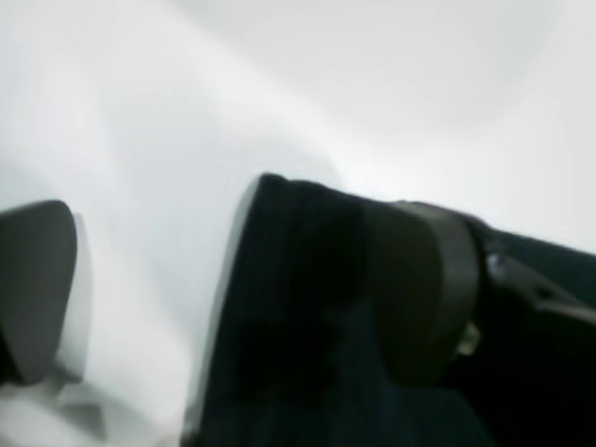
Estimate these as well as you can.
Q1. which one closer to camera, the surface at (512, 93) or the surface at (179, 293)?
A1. The surface at (179, 293)

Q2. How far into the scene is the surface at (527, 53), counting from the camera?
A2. 146mm

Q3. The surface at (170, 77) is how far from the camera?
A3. 124mm

